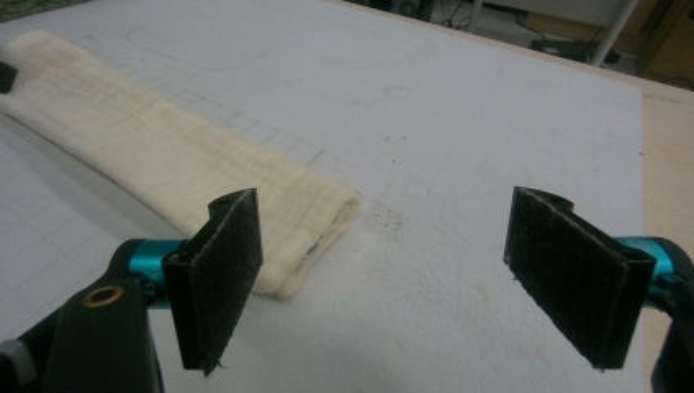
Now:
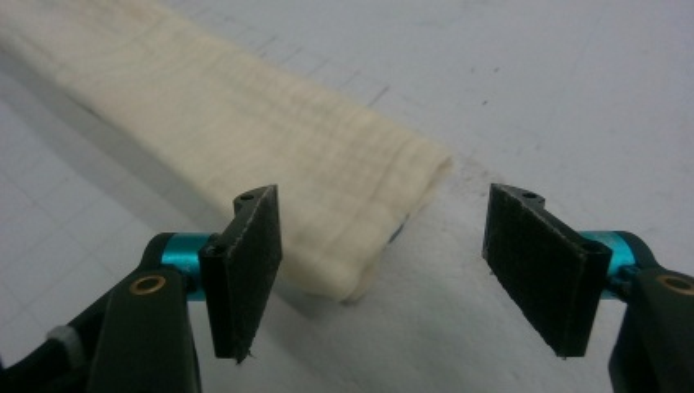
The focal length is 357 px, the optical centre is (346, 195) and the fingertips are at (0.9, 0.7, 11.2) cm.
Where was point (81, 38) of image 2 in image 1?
[89, 115]
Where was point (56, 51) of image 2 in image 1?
[71, 124]
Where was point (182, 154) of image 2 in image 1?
[164, 196]
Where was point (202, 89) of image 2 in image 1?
[181, 151]
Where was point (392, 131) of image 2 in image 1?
[315, 180]
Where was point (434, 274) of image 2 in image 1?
[347, 280]
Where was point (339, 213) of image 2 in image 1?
[275, 235]
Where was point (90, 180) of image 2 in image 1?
[89, 220]
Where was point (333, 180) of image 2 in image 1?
[272, 215]
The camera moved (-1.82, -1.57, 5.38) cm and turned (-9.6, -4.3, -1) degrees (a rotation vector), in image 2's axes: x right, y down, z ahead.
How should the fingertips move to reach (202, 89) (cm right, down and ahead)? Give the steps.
Match in image 1: (181, 151)
Lens distortion: small
With the camera's turn undone = (181, 151) rotated by (9.6, 4.3, 1) degrees = (209, 88)
Parallax in x = 209 - 202 = 7 px, too small to triangulate
Estimated depth ≈ 15.1 cm
Right of the camera = (x - centre x) * depth / focal length = (202 - 346) * 15.1 / 357 = -6.1 cm
Down from the camera = (y - centre y) * depth / focal length = (89 - 195) * 15.1 / 357 = -4.5 cm
Offset = (right, down, depth) - fingertips = (-6.1, -4.5, 15.1) - (0.9, 0.7, 11.2) = (-7.0, -5.2, 3.9) cm
If I closed now, would that point be between the fingertips? no
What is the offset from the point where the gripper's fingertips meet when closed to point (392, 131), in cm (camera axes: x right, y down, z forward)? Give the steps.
Match in image 1: (315, 180)
Lens distortion: small
With the camera's turn undone = (315, 180) rotated by (9.6, 4.3, 1) degrees = (342, 119)
Parallax in x = 342 - 392 = -50 px
Pixels from centre = 342 - 346 = -4 px
Depth = (focal length * move right - pixels from centre * move ahead) / parallax = (357 * (-1.82) - (-4) * 5.38) / (-50) = (-649.74 - (-21.52)) / (-50) = -628.22 / (-50) = 12.6 cm
Right of the camera = (x - centre x) * depth / focal length = (392 - 346) * 12.6 / 357 = 1.6 cm
Down from the camera = (y - centre y) * depth / focal length = (131 - 195) * 12.6 / 357 = -2.3 cm
Offset = (right, down, depth) - fingertips = (1.6, -2.3, 12.6) - (0.9, 0.7, 11.2) = (0.7, -3.0, 1.4) cm
If I closed now, would that point be between the fingertips? no
